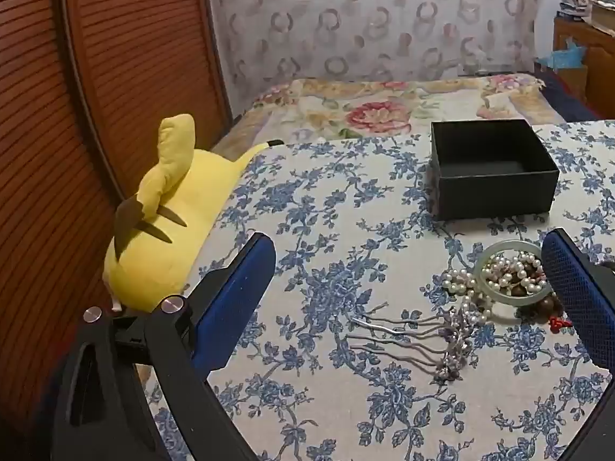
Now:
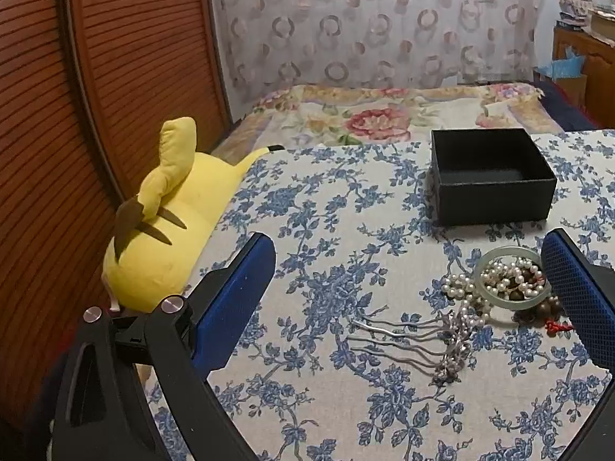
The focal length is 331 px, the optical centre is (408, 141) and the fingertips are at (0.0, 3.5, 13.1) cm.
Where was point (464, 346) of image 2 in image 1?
[465, 344]
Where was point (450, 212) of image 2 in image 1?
[451, 205]
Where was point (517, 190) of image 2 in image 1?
[519, 182]
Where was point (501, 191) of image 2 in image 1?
[502, 183]
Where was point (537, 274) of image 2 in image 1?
[540, 269]
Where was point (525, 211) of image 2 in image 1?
[527, 204]
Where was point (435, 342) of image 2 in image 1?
[436, 340]
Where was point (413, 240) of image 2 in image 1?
[414, 234]
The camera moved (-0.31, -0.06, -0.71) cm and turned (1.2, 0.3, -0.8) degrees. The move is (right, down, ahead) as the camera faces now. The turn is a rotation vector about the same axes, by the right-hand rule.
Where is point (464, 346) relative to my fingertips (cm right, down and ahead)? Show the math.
Match in image 1: (465, 344)
Lens distortion: too large to triangulate
Depth ≈ 20.9 cm
Right of the camera ≈ 4.1 cm
Down from the camera ≈ 15.3 cm
From the fingertips = (right, down, depth) - fingertips = (4.1, 15.3, 20.9) - (0.0, 3.5, 13.1) = (4.1, 11.8, 7.8) cm
Between the fingers? no
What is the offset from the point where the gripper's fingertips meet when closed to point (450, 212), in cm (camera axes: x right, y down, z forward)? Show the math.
Match in image 1: (451, 205)
Lens distortion: small
Without the rotation = (451, 205) rotated by (-1.2, -0.3, 0.8) degrees = (448, 213)
Shift in x = 448 - 450 = -2 px, too small to triangulate
Depth ≈ 34.3 cm
Right of the camera ≈ 4.4 cm
Down from the camera ≈ 7.5 cm
From the fingertips = (right, down, depth) - fingertips = (4.4, 7.5, 34.3) - (0.0, 3.5, 13.1) = (4.4, 4.0, 21.2) cm
Between the fingers? no
